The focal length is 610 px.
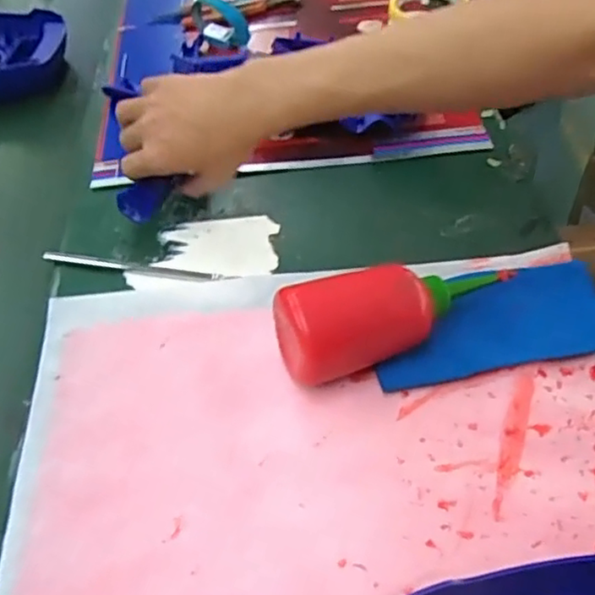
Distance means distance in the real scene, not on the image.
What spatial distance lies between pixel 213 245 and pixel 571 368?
0.29 m

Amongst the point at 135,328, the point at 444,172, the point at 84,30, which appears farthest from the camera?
the point at 84,30

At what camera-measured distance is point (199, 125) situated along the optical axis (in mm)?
461

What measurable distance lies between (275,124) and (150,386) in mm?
206

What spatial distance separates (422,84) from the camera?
1.314 ft

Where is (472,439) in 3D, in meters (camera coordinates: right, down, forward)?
(0.111, 0.090, 0.382)

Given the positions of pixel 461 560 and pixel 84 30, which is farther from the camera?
pixel 84 30

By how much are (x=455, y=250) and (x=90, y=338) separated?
0.30 meters

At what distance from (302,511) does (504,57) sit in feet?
0.96

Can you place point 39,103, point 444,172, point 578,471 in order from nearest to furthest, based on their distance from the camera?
point 578,471 < point 444,172 < point 39,103

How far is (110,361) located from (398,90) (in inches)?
10.54

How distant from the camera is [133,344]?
1.446ft

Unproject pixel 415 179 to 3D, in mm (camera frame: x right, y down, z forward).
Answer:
(106, -105, 568)

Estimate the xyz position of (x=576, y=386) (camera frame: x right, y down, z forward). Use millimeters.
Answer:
(184, 59, 404)

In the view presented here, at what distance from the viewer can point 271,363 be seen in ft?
1.39

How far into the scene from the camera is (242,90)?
0.44 meters

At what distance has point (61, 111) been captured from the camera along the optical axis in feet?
2.38

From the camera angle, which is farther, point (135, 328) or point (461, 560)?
point (135, 328)

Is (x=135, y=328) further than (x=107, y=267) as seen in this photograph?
No

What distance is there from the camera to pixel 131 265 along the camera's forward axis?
0.50m

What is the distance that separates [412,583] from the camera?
0.32 m

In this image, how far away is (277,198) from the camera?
21.47 inches

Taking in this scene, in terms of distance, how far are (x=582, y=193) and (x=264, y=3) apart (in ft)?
3.05
